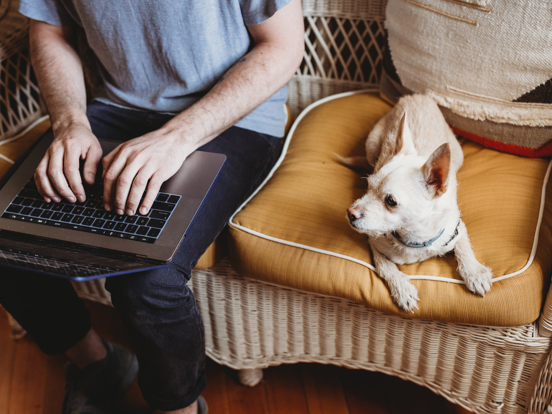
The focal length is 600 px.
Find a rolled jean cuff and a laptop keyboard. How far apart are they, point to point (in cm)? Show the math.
Rolled jean cuff: pixel (180, 400), depth ≈ 106.1 cm
Laptop keyboard: pixel (92, 214), depth ≈ 96.8 cm
Offset across the image ≈ 34.8 cm
Depth offset = 106.1 − 96.8 = 9.3 cm
Distance = √(offset across the image² + depth offset²) = √(34.8² + 9.3²) = 36.0 cm
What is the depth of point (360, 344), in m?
1.12
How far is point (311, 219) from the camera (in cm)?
103.1
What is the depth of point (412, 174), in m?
0.88
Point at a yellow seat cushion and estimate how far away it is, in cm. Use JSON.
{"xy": [324, 235], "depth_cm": 100.2}
